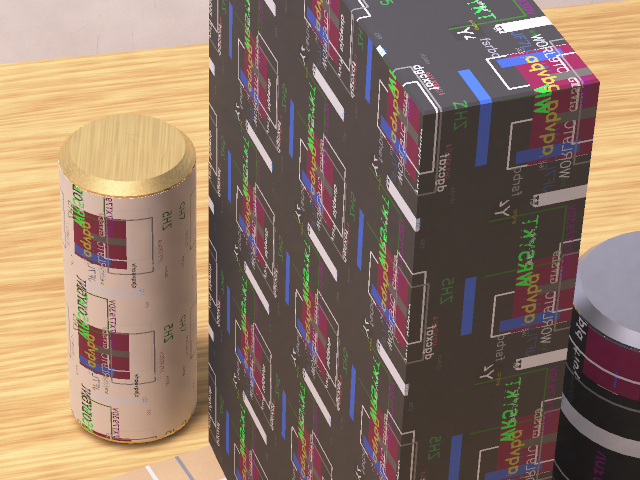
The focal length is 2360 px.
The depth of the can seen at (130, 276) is 91.2 cm.
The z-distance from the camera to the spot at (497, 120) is 66.4 cm.
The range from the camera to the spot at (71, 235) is 91.3 cm.
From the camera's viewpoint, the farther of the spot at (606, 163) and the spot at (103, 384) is the spot at (606, 163).
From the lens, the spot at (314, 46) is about 73.4 cm away.
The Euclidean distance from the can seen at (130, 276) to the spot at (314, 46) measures 20.6 cm.
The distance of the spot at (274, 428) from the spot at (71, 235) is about 11.6 cm.
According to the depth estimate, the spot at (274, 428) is 86.7 cm from the camera.
